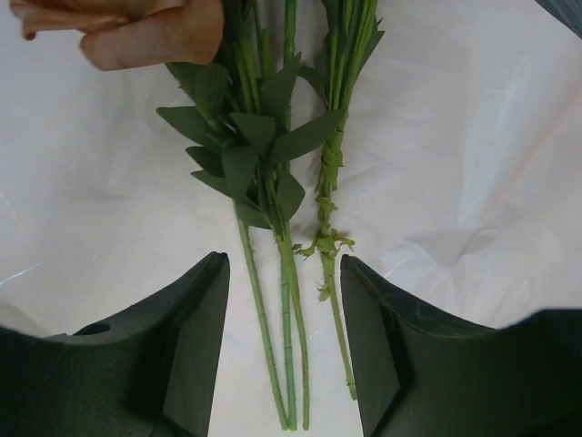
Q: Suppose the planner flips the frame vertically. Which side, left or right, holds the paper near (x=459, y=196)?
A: right
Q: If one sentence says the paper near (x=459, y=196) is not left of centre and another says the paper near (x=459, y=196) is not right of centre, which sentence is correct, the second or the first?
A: the first
